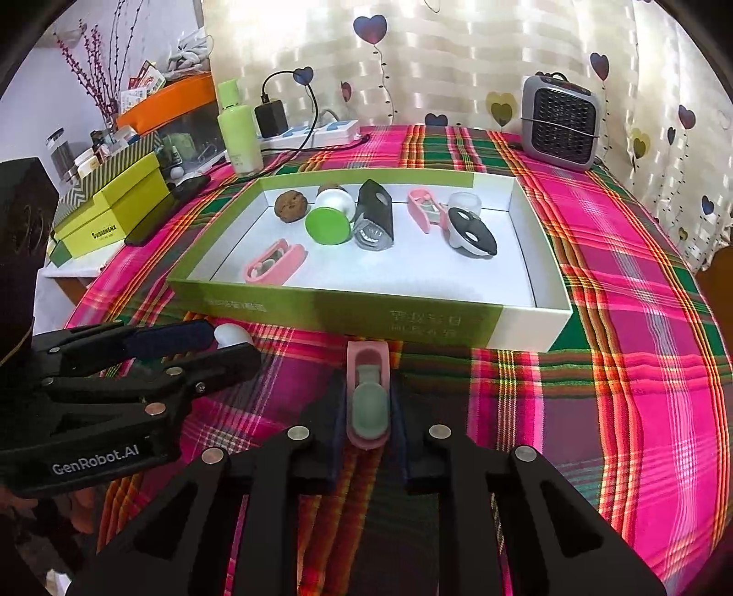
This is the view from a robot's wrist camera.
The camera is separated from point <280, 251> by 19.1 centimeters.
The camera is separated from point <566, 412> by 10.7 centimeters.
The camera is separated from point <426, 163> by 30.2 centimeters.
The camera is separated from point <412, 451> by 7.2 centimeters.
